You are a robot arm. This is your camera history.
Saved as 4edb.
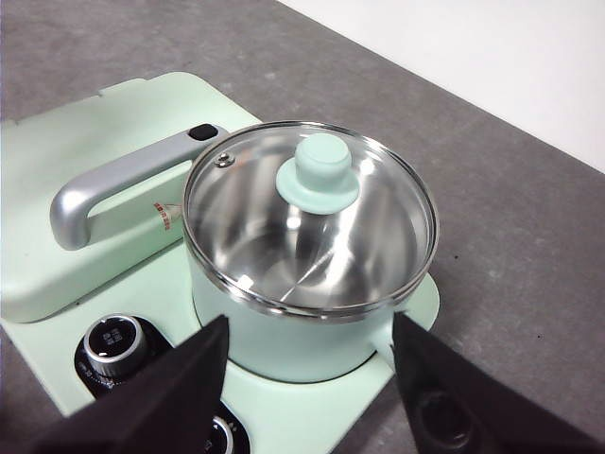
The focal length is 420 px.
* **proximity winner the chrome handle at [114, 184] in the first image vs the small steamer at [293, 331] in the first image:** The small steamer
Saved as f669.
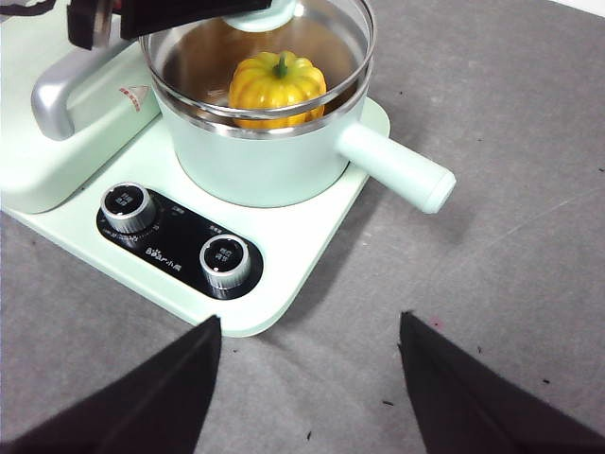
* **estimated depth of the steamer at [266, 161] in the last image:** 0.284 m
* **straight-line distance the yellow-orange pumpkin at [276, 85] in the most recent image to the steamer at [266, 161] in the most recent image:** 0.082 m
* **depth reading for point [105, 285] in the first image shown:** 0.302 m
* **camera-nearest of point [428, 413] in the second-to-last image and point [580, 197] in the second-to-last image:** Point [428, 413] in the second-to-last image
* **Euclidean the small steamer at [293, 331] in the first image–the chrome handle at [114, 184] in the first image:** 0.153 m
